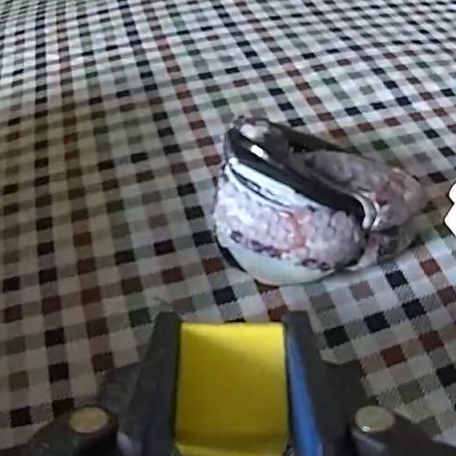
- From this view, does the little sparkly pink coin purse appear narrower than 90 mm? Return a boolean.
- True
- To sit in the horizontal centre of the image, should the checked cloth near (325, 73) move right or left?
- Left
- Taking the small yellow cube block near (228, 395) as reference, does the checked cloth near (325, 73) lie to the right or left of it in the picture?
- Right
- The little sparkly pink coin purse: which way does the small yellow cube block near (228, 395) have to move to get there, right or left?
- Right
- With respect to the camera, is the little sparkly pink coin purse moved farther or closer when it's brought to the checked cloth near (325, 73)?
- Farther
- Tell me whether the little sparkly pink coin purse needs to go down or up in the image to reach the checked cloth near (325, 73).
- Up
